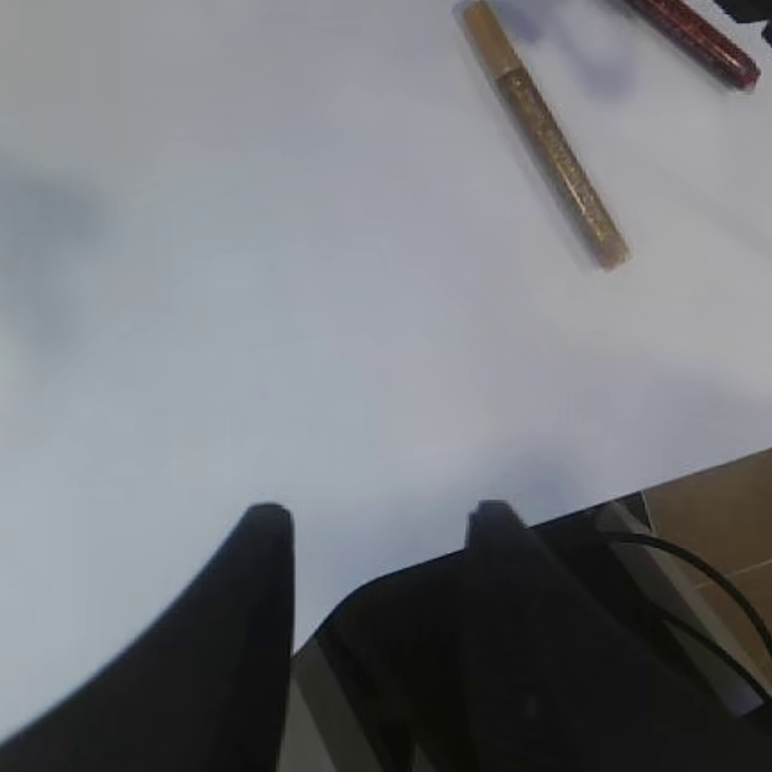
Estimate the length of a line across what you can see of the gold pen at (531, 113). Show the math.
Physical size ≈ 12.9 cm
Opposite edges: (469, 5), (618, 264)
Size in pixels = √((618 − 469)² + (264 − 5)²) = 299 px
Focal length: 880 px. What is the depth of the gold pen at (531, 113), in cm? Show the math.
Distance from the camera = focal length × physical size / size in pixels = 880 × 12.9 / 299 = 38.0 cm
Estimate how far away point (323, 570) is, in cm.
37.9
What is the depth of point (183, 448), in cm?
36.7
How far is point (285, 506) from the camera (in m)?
0.375
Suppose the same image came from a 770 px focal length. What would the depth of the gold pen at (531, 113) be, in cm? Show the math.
Distance from the camera = focal length × physical size / size in pixels = 770 × 12.9 / 299 = 33.2 cm
